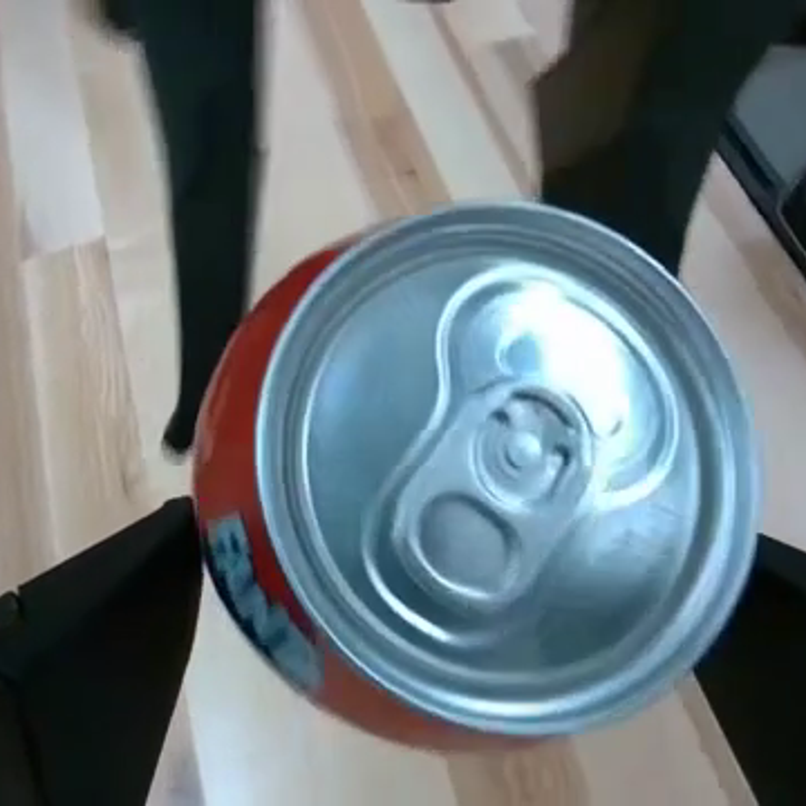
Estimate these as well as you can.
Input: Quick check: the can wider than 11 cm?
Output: no
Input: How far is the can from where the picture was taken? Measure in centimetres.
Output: ~7.8 cm
